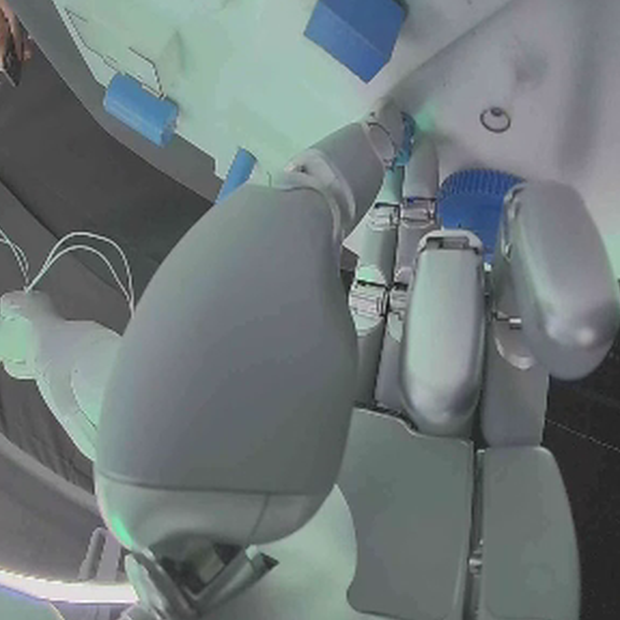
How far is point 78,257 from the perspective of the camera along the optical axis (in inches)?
37.96

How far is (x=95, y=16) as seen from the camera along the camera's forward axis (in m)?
0.096

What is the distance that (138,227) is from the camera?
996 mm

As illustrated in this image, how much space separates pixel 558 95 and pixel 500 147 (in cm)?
3.3

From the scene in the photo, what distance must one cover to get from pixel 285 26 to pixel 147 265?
3.809 ft

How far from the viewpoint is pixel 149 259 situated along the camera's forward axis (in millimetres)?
1049

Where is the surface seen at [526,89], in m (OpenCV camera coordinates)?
(0.067, -0.051, 0.063)

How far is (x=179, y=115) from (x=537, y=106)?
26.4cm

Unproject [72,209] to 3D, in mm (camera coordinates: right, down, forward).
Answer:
(-943, -267, 900)

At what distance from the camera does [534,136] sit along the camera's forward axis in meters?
0.076

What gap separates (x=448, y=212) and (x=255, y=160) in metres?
0.136

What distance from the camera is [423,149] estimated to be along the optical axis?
111 millimetres

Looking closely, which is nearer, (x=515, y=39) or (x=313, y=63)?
(x=515, y=39)

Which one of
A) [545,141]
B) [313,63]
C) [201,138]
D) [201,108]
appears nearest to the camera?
[545,141]

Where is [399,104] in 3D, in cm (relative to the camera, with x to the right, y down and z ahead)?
(3.6, -6.4, 9.9)

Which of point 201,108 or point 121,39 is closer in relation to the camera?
point 121,39

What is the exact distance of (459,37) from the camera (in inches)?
2.40

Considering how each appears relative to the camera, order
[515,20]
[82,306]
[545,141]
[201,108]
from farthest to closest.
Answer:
[82,306]
[201,108]
[545,141]
[515,20]

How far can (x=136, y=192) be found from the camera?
3.115 ft

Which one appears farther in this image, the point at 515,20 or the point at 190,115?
the point at 190,115

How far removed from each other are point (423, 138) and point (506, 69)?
0.050m

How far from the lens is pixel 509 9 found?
0.046 meters
